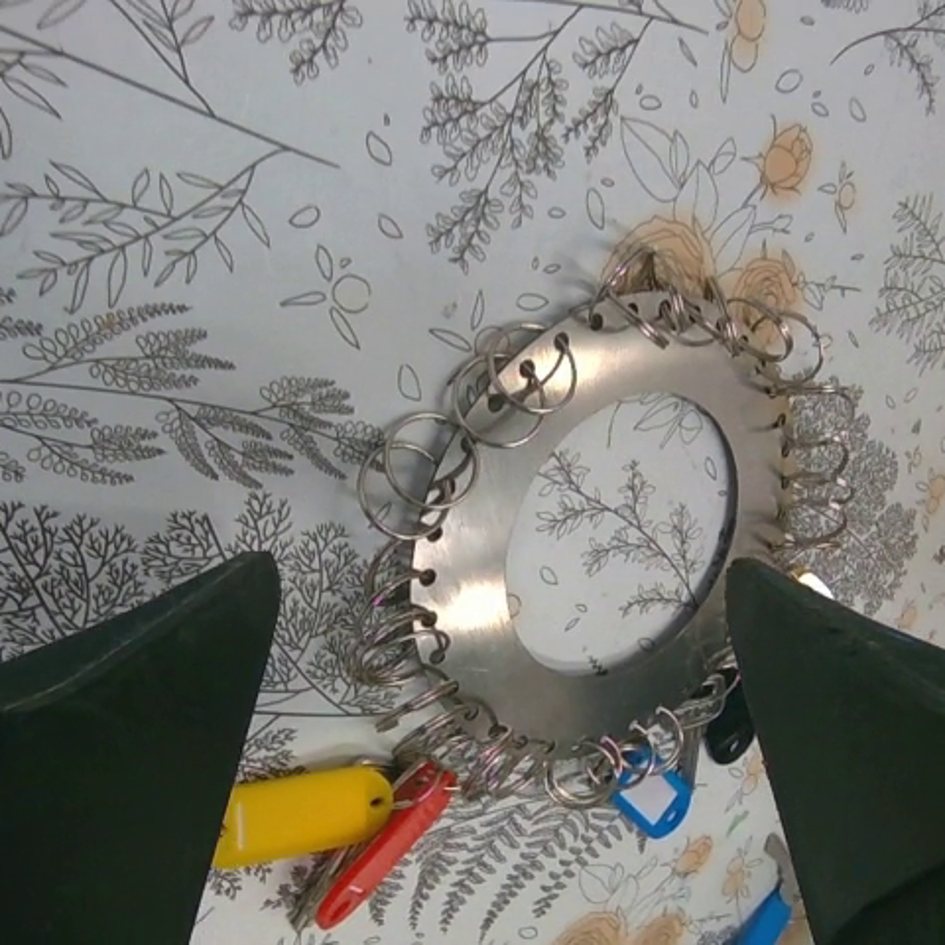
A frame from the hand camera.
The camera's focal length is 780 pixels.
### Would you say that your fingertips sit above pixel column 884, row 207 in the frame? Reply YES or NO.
NO

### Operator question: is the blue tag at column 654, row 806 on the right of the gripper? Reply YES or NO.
YES

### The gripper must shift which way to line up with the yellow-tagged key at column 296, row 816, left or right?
left

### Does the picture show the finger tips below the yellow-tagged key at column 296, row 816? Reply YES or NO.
NO

